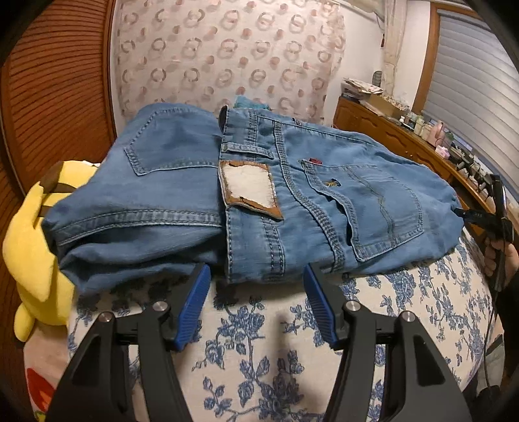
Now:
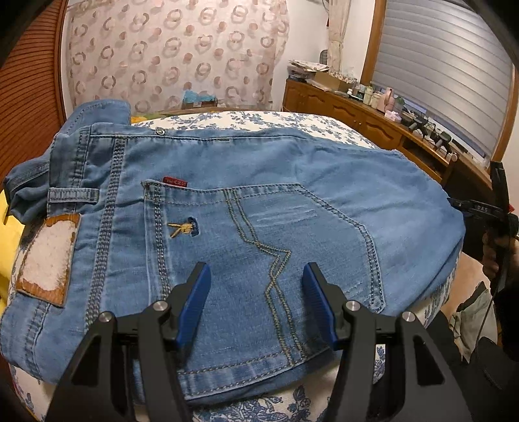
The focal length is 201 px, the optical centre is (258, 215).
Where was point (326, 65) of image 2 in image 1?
[379, 87]
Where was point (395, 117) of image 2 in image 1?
[445, 153]
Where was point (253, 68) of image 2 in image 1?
[308, 82]
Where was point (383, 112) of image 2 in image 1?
[433, 146]
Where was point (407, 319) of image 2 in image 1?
on the gripper
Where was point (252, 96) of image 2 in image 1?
[305, 110]
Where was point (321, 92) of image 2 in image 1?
[375, 116]
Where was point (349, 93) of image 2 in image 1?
[402, 121]
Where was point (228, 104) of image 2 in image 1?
hidden
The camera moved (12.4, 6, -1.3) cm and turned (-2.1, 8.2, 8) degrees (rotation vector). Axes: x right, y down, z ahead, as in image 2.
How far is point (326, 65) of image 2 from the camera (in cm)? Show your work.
Match in image 1: (379, 87)
Lens distortion: too large to triangulate
Estimated depth ~ 166.0 cm
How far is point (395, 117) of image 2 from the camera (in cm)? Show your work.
Match in image 1: (445, 153)
Lens distortion: too large to triangulate
Estimated depth ~ 106.8 cm
